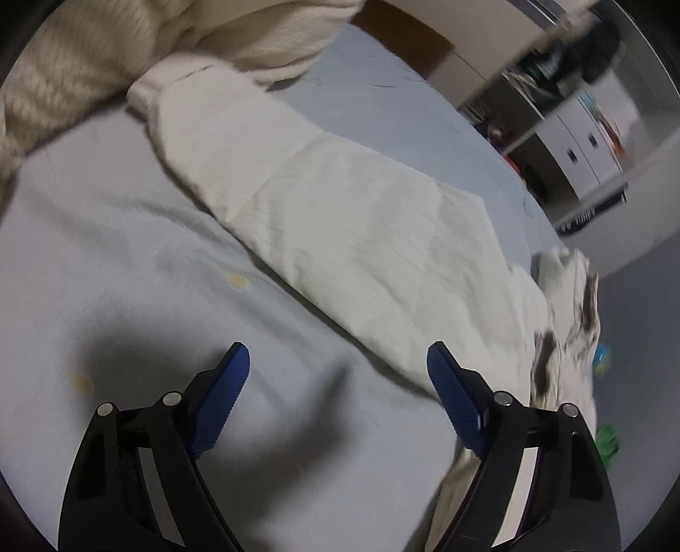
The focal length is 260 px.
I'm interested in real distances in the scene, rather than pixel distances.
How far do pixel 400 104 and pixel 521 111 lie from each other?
1370mm

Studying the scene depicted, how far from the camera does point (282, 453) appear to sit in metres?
0.124

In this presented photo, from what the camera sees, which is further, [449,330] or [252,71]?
[252,71]

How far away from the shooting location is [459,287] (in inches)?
8.33

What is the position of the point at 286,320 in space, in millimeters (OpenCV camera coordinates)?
(-34, 26, 160)

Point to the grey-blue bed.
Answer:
[106,237]

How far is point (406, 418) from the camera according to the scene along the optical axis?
0.561ft

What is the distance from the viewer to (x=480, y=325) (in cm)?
20.8

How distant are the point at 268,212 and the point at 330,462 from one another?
17.3 centimetres

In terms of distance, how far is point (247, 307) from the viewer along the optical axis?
0.152m

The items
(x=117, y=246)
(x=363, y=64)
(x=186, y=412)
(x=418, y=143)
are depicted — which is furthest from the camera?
(x=363, y=64)

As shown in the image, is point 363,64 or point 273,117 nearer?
point 273,117

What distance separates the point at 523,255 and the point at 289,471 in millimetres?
572

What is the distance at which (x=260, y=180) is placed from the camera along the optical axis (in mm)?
185

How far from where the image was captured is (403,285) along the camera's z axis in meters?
0.193

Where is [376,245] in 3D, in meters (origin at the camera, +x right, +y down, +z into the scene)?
(0.029, -0.026, 0.199)

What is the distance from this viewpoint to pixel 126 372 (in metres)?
0.099

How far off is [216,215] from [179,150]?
75 millimetres
